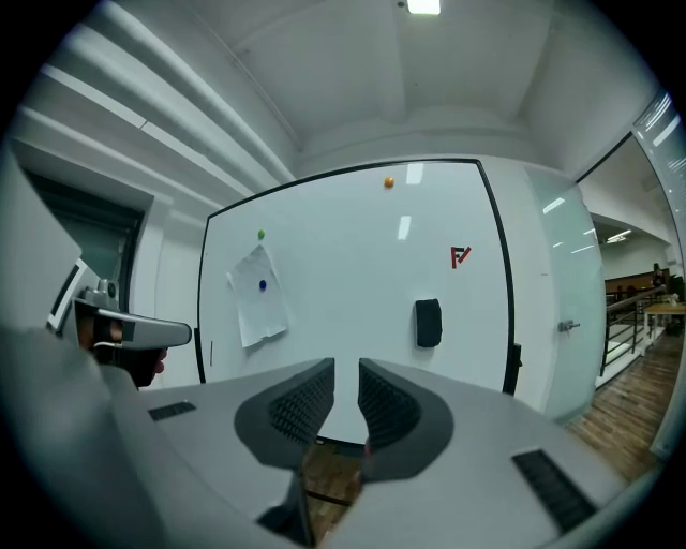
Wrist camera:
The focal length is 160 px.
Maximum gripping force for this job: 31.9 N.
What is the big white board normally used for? writing and drawing with markers
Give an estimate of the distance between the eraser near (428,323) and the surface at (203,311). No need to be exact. Somewhere around 0.90 m.
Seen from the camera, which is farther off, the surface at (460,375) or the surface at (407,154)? The surface at (407,154) is the more distant one.
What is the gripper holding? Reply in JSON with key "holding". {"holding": null}
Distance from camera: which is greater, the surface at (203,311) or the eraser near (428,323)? That's the surface at (203,311).
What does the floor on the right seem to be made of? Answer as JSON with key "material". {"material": "wood"}
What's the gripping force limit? The maximum gripping force is 31.9 N.
